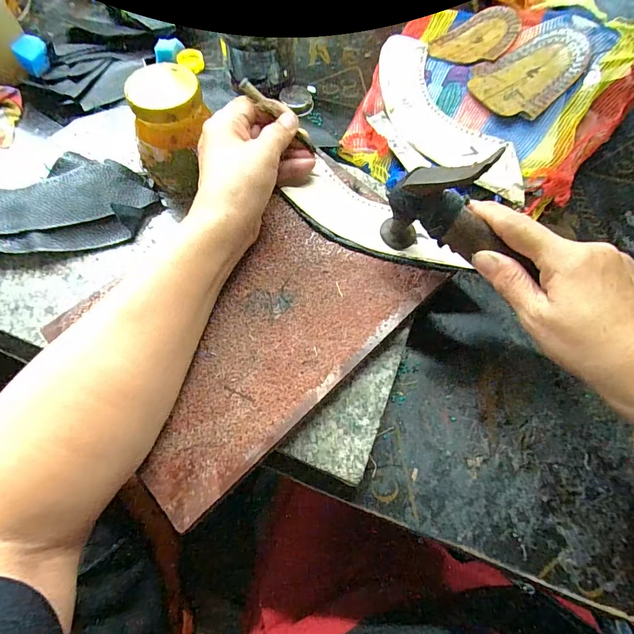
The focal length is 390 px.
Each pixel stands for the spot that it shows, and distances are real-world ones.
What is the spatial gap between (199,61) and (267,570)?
624 millimetres

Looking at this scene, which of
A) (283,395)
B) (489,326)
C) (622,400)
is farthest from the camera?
(489,326)

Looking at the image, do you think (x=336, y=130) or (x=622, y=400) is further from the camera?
(x=336, y=130)

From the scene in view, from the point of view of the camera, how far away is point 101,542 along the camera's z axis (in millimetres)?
400

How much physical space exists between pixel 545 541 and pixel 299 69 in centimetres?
53.5

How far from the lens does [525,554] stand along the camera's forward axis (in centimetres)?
26.1

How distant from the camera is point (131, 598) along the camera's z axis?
0.396 meters

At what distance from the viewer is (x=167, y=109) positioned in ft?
0.937

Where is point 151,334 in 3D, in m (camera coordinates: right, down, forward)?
(-0.100, 0.010, 0.232)

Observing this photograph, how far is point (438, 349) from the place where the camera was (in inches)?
12.83

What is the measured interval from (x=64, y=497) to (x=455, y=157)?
41.1 cm

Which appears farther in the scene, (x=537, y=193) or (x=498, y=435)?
(x=537, y=193)

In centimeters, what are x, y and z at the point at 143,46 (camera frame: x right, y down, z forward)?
(-20.4, -31.8, 45.5)

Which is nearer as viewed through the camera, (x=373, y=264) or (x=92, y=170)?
(x=373, y=264)

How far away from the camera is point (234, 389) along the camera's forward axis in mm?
268

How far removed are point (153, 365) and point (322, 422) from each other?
0.402 feet

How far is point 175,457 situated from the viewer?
0.248 metres

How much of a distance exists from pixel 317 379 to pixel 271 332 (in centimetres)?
4.9

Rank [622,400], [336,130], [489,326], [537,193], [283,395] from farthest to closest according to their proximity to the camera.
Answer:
1. [336,130]
2. [537,193]
3. [489,326]
4. [283,395]
5. [622,400]

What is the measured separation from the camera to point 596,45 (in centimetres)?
39.3

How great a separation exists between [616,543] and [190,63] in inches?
24.17

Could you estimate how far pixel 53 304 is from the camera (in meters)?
0.318

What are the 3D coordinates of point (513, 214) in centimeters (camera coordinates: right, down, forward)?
(12.6, -6.5, 24.7)
